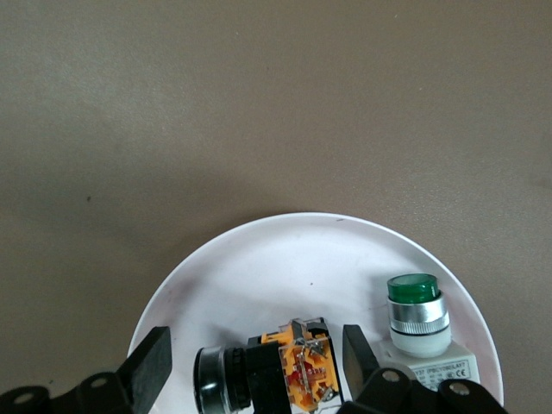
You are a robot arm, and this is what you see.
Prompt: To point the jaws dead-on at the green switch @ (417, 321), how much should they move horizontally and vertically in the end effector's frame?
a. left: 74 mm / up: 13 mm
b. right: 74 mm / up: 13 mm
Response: b. right: 74 mm / up: 13 mm

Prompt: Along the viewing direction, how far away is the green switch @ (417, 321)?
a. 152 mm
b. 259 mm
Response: a. 152 mm

